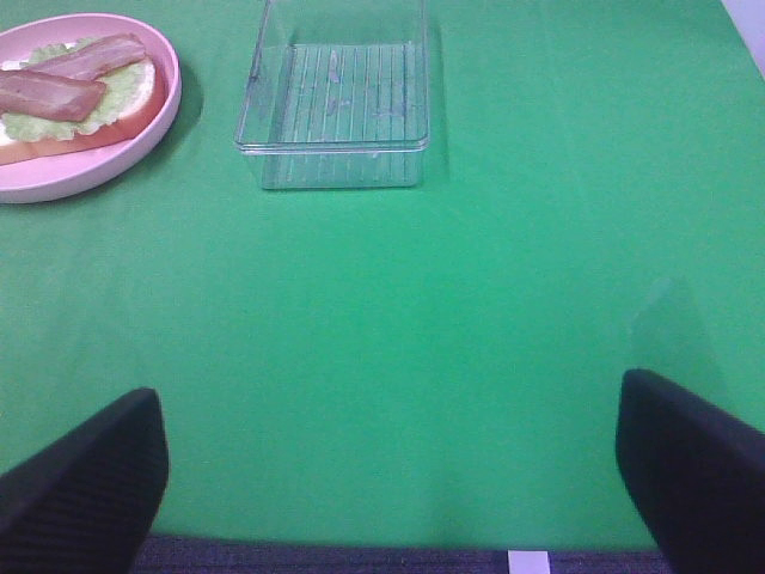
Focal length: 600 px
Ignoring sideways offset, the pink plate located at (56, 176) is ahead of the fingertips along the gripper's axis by 14 in.
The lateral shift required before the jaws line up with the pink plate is 9 in left.
